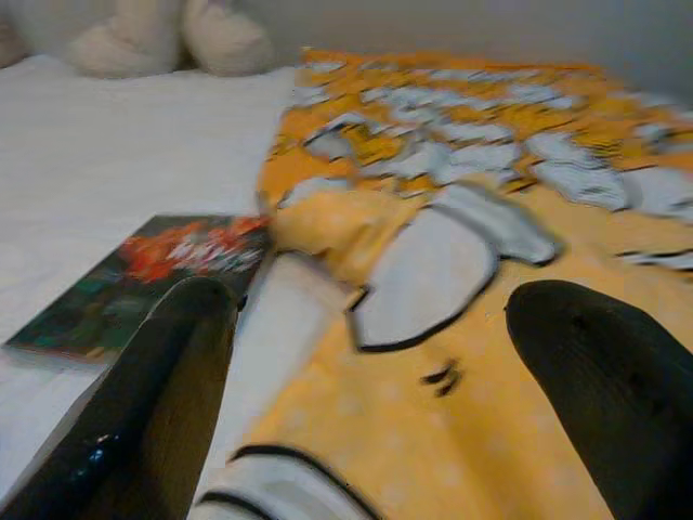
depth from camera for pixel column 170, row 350 It's about 70 mm away.
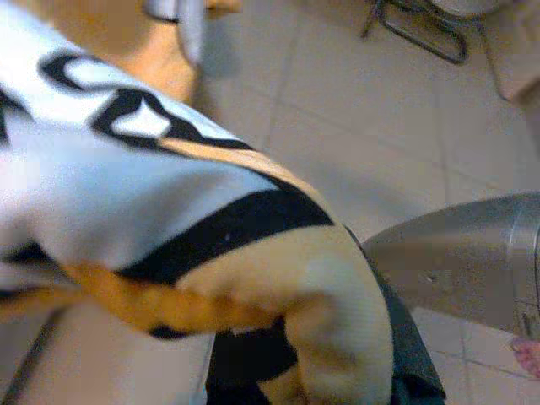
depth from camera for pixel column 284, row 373 It's about 64 mm away.
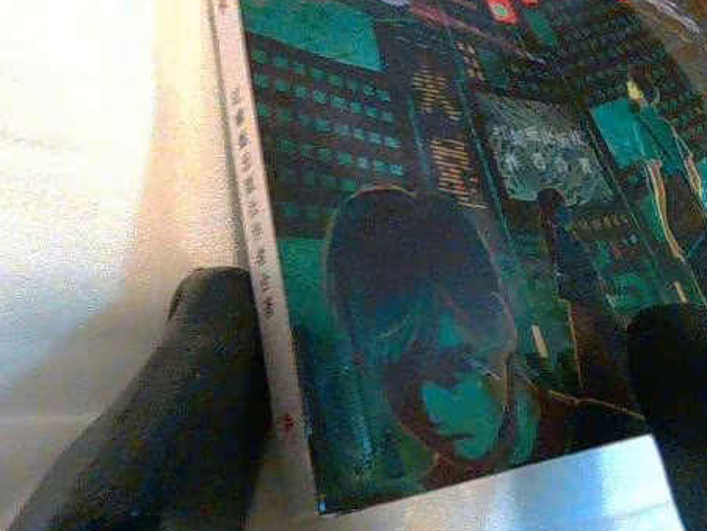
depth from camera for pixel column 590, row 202 It's about 124 mm away.
